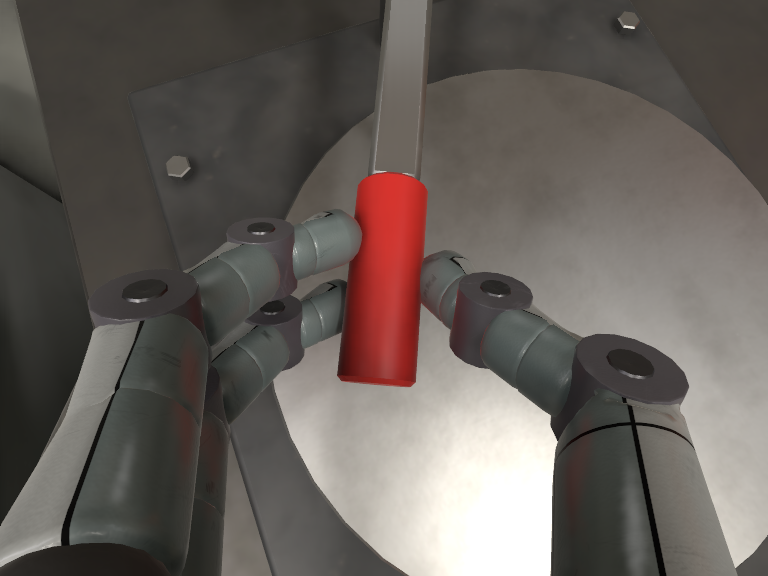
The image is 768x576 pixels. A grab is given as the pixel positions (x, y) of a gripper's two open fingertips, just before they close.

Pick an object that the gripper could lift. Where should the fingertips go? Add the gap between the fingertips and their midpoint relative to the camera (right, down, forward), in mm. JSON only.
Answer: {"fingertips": [[602, 13], [647, 39]], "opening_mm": 37, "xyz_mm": [171, -186, 299]}

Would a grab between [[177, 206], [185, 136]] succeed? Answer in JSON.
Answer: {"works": true}

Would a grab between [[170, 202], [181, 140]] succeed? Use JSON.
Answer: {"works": true}

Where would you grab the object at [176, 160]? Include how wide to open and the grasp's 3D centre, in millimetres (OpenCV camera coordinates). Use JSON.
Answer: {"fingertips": [[155, 189], [207, 153]], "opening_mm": 38, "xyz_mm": [-124, -72, 259]}

